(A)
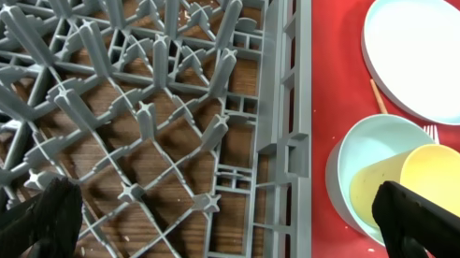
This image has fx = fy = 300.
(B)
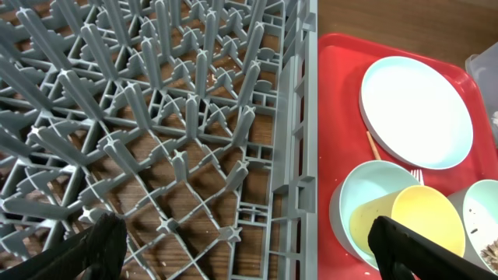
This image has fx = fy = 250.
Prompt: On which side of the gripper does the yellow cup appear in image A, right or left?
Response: right

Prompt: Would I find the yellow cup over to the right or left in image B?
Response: right

